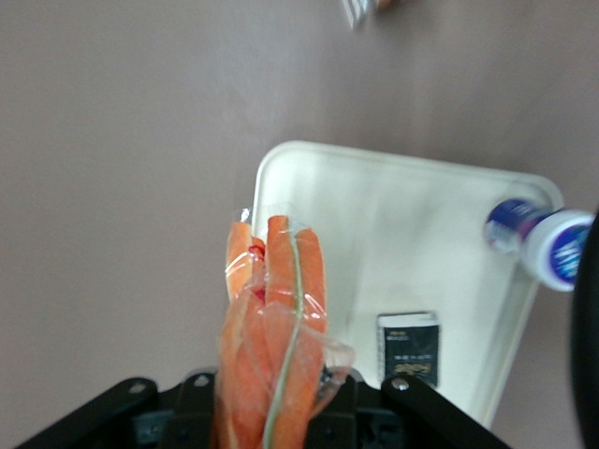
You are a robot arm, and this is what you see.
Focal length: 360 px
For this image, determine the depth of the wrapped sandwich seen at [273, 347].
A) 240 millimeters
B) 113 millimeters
B) 113 millimeters
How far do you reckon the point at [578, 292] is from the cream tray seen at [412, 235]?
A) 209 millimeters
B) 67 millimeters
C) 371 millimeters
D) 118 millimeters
A) 209 millimeters
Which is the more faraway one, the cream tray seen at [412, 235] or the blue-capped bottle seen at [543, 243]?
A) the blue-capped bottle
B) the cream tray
B) the cream tray
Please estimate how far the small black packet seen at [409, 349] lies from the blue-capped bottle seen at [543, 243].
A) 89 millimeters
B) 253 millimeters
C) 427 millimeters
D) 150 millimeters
D) 150 millimeters
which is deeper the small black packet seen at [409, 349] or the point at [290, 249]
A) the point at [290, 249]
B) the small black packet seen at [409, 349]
B) the small black packet seen at [409, 349]
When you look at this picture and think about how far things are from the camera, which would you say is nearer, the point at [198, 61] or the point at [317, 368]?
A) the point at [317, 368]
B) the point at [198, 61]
A) the point at [317, 368]
